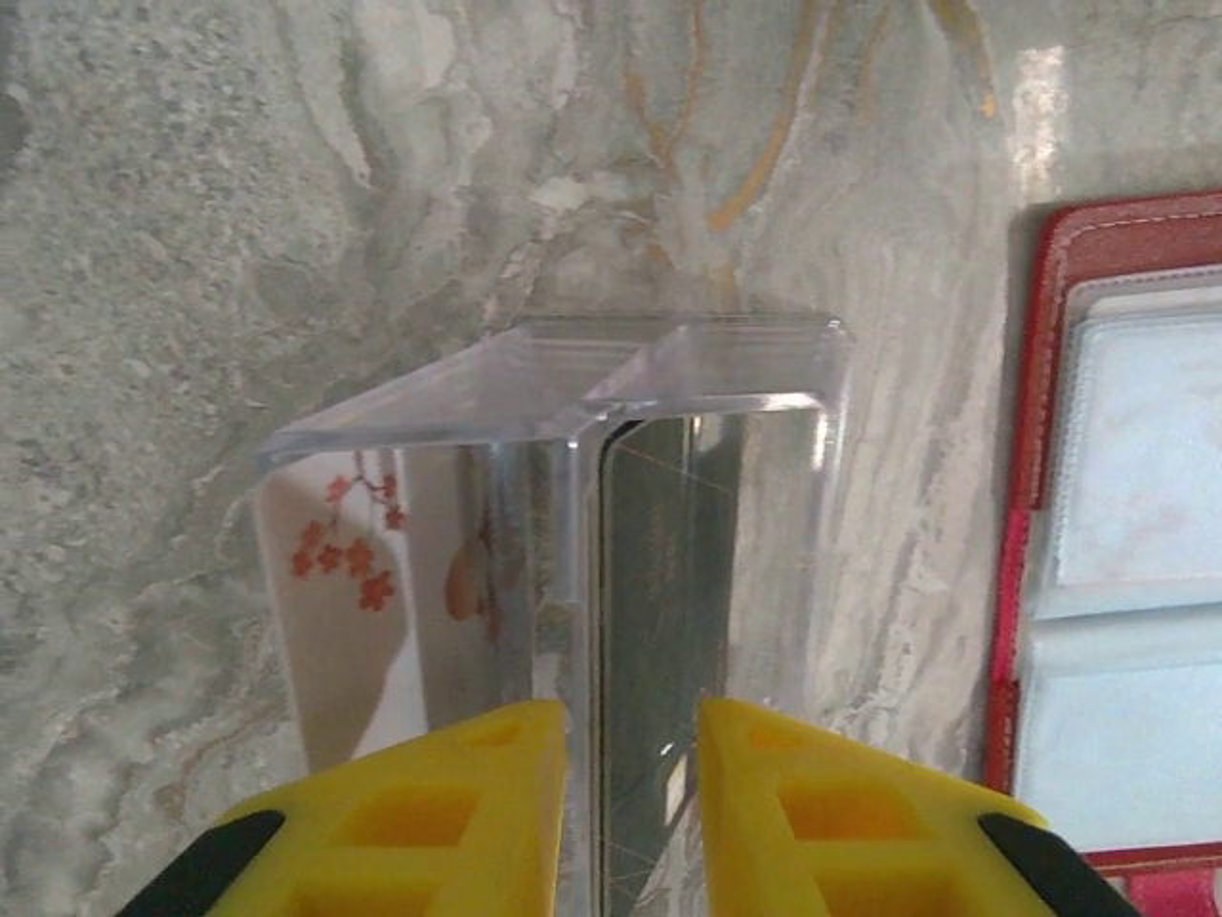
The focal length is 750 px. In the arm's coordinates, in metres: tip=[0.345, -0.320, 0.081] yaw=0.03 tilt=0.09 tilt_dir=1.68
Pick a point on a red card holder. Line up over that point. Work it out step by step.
Red card holder: pixel (1156, 234)
Spot straight below the gripper: (631, 686)
Error right in the image: about 0.091 m
Error up in the image: about 0.056 m
Image right, in the arm's axes = (cos(yaw), sin(yaw)) = (cos(0.03), sin(0.03)) = (1.000, 0.030)
Image up, in the arm's axes = (-sin(yaw), cos(yaw)) = (-0.030, 1.000)
Move = error right * image right + error up * image up = 0.091 * (1.000, 0.030) + 0.056 * (-0.030, 1.000) = (0.089, 0.059) m
New position = tip + move = (0.345, -0.320) + (0.089, 0.059) = (0.434, -0.261) m
Distance to move = sqrt(0.089^2 + 0.059^2) = 0.107 m
Lined up to begin with (within 0.02 m)? 0.107 >= 0.02, so no
